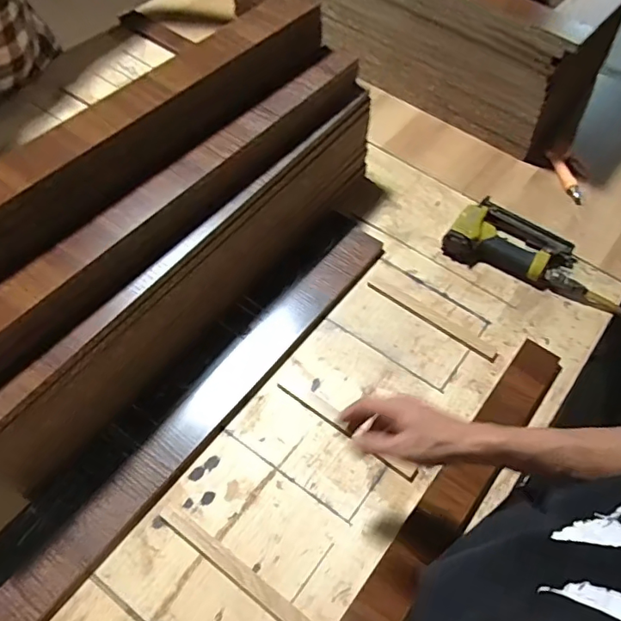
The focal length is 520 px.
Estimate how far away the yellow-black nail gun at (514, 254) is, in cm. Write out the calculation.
Edges: (453, 222), (586, 289)
Real span ≈ 25.6 cm
Span in the image = √((586 − 453)² + (289 − 222)²) = 149 px
Distance = focal length × real span / span in the image = 520 × 25.6 / 149 = 89.3 cm
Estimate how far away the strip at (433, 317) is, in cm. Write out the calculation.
Edges: (370, 281), (496, 359)
Real span ≈ 23.9 cm
Span in the image = √((496 − 370)² + (359 − 281)²) = 148 px
Distance = focal length × real span / span in the image = 520 × 23.9 / 148 = 84.0 cm
